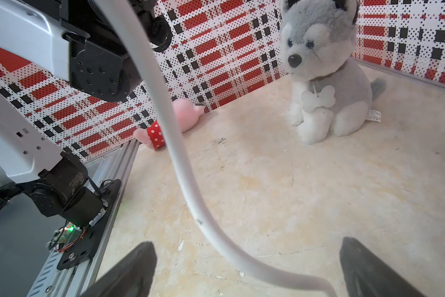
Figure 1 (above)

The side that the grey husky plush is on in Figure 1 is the right.
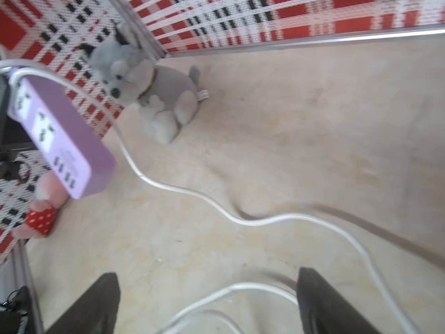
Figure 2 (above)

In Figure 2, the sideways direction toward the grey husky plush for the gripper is left.
